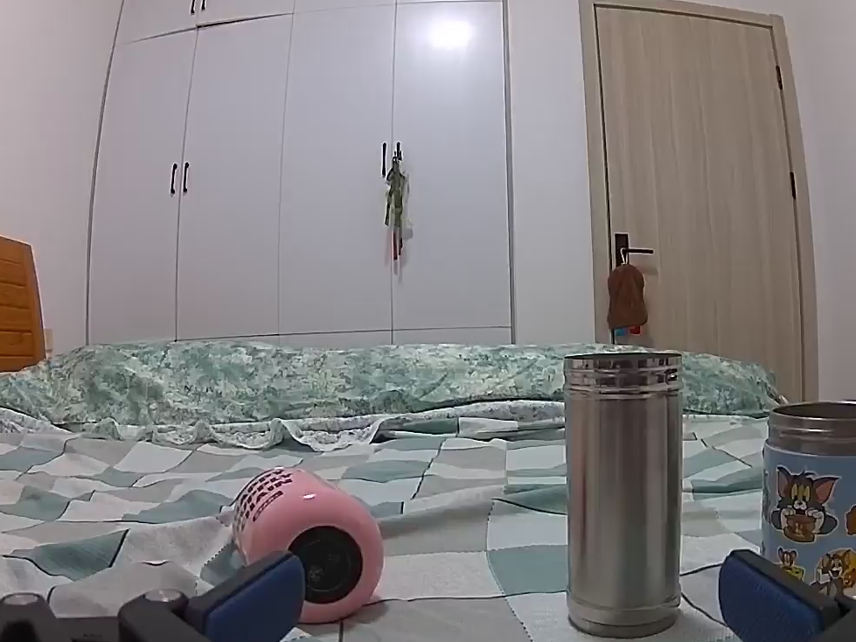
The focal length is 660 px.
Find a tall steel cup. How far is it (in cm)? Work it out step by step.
Position in the image: (623, 493)
Opposite edges: (567, 494), (681, 494)
Span in pixels = 681 - 567 = 114 px
True span ~ 6.0 cm
Distance from the camera = focal length * true span / span in pixels = 660 * 6.0 / 114 = 34.7 cm
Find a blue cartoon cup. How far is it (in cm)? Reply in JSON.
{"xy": [831, 496], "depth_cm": 31.5}
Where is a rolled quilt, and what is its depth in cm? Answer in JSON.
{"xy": [358, 380], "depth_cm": 120.8}
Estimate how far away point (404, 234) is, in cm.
231.3
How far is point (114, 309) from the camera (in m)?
2.234
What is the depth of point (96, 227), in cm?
220.9
